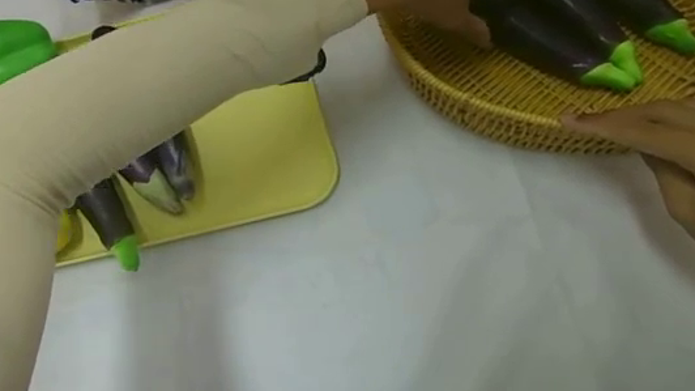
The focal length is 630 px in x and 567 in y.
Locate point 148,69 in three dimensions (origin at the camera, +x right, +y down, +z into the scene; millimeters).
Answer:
(-86, -60, 259)

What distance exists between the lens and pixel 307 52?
0.321 meters

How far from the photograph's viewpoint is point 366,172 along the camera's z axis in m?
0.491

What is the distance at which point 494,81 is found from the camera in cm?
49.7

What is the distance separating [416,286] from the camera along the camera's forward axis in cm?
47.2

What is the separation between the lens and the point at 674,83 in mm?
487

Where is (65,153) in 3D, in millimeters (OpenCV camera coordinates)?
(-115, -18, 243)

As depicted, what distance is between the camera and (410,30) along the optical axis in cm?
51.0

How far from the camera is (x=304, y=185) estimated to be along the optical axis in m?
0.483

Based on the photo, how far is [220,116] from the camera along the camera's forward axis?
492 mm

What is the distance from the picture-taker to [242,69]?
0.967 feet

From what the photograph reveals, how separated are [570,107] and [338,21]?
9.30 inches

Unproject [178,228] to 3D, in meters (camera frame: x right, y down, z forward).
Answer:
(-0.132, 0.029, 0.482)
